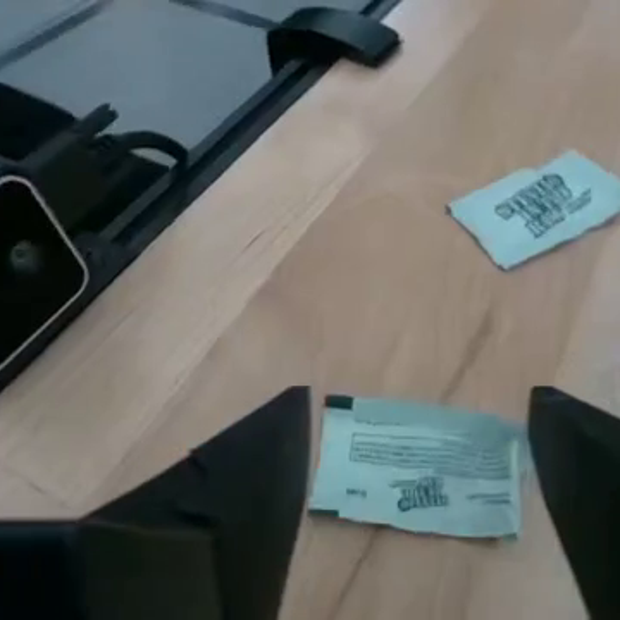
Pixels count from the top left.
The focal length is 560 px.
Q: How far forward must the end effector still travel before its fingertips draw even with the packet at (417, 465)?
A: About 2.3 cm.
